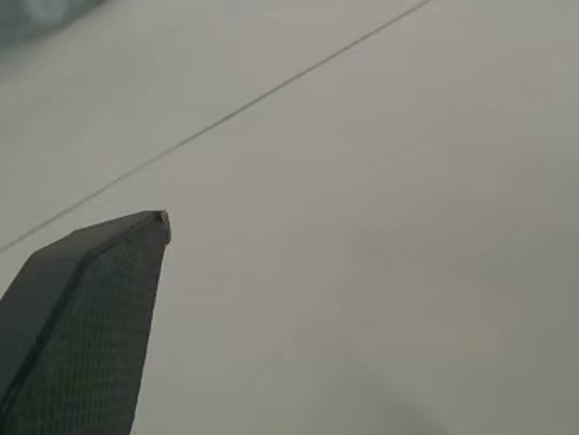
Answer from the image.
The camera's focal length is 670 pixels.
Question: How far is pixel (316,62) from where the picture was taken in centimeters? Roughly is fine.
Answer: 28 cm.

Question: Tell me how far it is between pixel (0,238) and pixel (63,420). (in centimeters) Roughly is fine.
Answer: 19 cm.

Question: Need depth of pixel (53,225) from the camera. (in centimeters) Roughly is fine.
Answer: 24 cm.

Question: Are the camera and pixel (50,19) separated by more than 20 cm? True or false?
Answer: True.

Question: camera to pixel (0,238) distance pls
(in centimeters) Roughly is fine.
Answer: 24 cm.

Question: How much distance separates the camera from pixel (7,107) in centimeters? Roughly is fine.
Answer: 32 cm.

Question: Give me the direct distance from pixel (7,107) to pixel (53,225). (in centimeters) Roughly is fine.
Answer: 11 cm.

